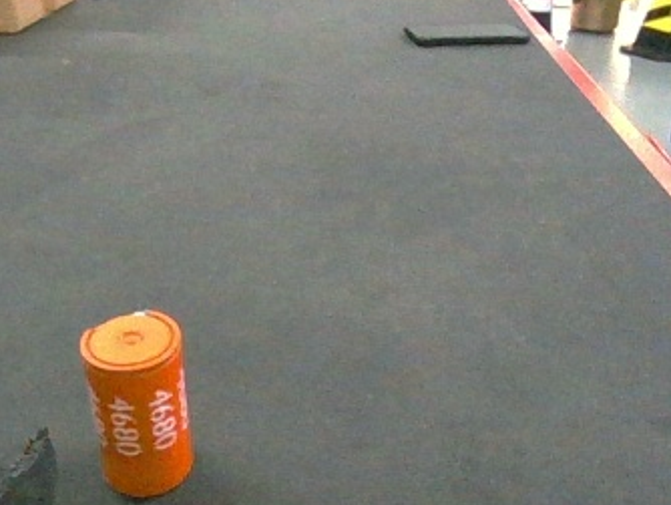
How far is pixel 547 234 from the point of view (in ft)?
2.178

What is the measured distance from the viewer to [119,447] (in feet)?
1.205

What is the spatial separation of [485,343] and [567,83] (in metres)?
0.610

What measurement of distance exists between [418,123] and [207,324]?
17.60 inches

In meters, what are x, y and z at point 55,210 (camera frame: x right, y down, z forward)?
(-0.236, -0.035, 0.668)

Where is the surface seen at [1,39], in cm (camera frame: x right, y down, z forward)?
(-48.1, -30.6, 114.2)

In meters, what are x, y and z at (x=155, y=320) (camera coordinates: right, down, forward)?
(-0.086, 0.033, 0.378)

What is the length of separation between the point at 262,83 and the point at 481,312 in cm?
54.3

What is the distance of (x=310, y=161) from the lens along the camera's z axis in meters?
0.784

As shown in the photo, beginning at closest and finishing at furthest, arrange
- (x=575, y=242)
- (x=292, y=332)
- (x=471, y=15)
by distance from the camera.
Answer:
(x=292, y=332)
(x=575, y=242)
(x=471, y=15)

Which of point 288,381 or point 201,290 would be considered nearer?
point 288,381

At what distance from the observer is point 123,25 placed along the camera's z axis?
1.238 meters

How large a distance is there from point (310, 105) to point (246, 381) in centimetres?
52.3

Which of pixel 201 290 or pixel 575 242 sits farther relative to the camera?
pixel 575 242

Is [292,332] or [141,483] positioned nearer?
[141,483]

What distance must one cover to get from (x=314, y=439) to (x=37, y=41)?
2.993 feet

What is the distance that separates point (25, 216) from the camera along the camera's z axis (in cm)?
65.4

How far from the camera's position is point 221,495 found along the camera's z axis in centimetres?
39.1

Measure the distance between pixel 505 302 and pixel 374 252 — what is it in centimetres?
11.2

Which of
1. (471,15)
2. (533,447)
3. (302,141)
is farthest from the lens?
(471,15)

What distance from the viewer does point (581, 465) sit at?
1.388 feet

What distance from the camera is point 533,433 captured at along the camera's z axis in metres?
0.444

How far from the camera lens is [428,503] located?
1.290ft
